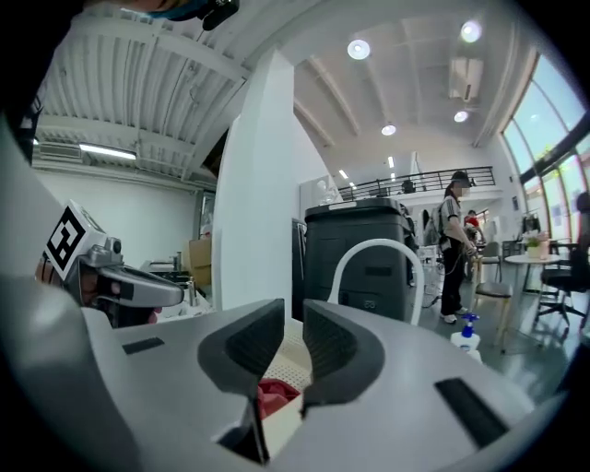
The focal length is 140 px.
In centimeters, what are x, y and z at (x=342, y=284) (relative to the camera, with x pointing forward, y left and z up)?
(63.0, -22.0, -24.4)

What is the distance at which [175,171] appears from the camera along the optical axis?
2.451m

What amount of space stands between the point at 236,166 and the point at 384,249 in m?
0.744

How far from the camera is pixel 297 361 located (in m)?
0.306

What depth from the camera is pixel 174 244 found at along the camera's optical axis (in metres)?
2.663

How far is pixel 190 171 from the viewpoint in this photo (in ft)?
7.909

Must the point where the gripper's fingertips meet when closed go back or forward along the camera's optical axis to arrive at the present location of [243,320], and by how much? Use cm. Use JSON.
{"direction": "back", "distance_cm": 4.3}

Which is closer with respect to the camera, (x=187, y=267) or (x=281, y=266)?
(x=281, y=266)

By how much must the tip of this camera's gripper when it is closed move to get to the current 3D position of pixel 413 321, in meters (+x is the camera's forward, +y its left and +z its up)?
(0.123, -0.273, -0.147)

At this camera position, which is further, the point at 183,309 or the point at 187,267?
the point at 187,267

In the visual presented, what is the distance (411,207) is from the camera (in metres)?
4.081

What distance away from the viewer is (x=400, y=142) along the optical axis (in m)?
3.791

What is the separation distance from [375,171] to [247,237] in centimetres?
580.4

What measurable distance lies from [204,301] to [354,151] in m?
6.327

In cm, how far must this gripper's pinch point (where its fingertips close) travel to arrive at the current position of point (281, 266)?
47.2

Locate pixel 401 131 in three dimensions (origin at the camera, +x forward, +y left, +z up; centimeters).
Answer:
(361.9, -377.5, 370.0)

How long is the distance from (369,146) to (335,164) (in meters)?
1.581

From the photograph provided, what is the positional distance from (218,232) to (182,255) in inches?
30.74

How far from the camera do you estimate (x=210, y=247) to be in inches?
49.61

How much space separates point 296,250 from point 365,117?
5.628m

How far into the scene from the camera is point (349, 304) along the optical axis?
23.51 inches

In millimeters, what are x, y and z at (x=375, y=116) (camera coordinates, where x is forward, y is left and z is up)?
(3618, -2763, 4112)

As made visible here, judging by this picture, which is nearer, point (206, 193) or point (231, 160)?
point (231, 160)

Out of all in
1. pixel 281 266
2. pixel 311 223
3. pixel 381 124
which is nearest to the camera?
pixel 281 266

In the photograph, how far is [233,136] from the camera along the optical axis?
1.354m

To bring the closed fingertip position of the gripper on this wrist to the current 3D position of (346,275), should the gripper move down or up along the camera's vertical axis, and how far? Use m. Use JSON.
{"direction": "down", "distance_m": 0.143}

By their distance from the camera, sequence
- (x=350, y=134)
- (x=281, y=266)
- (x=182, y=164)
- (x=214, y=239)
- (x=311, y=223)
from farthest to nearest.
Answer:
(x=350, y=134), (x=182, y=164), (x=214, y=239), (x=311, y=223), (x=281, y=266)
